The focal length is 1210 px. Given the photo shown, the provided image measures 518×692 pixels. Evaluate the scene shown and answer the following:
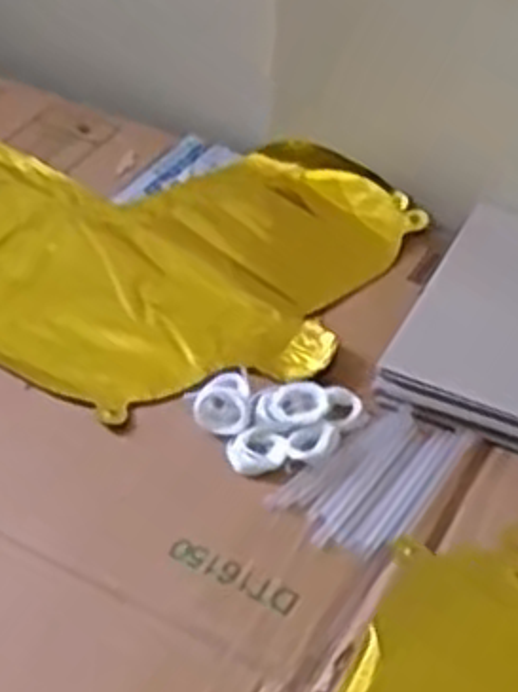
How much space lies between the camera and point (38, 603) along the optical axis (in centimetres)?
53.4

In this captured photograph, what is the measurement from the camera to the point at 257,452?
59.2 cm

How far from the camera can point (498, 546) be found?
557mm

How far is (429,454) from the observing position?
597mm

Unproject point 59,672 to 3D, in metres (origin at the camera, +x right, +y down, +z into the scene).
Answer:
(-0.084, 0.137, 0.509)

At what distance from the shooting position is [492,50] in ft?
2.29

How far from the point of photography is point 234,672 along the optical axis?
510mm

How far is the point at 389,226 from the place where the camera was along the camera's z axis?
714 millimetres

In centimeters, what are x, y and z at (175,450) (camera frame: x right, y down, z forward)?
(-4.1, 5.2, 59.9)

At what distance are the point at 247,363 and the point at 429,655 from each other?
0.20m

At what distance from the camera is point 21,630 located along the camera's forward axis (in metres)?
0.52

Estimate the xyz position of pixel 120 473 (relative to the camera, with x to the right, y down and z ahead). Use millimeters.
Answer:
(-67, 62, 589)

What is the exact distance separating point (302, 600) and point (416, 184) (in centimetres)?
30.7

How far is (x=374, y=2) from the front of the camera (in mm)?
693
